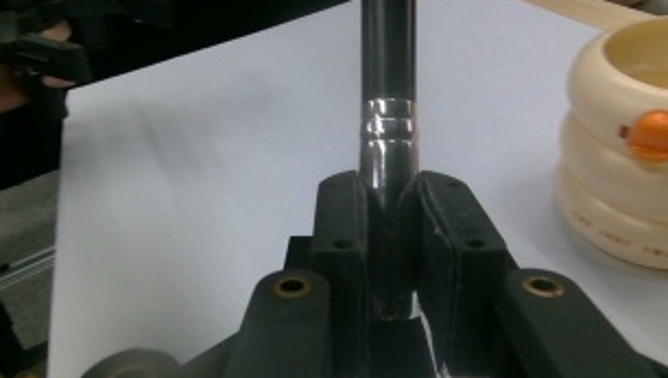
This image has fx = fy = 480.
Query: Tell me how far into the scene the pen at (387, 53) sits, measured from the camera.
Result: 3.4 inches, roughly.
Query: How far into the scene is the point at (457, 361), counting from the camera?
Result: Looks like 3.0 inches.
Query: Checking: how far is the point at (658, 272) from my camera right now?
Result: Maybe 9.3 inches.
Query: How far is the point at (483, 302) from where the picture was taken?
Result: About 2.8 inches.
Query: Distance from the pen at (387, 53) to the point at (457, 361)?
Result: 2.1 inches or so.
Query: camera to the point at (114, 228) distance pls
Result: Roughly 13.7 inches.
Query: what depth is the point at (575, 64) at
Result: Depth: 9.1 inches.
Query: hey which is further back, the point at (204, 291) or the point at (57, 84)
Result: The point at (57, 84) is deeper.
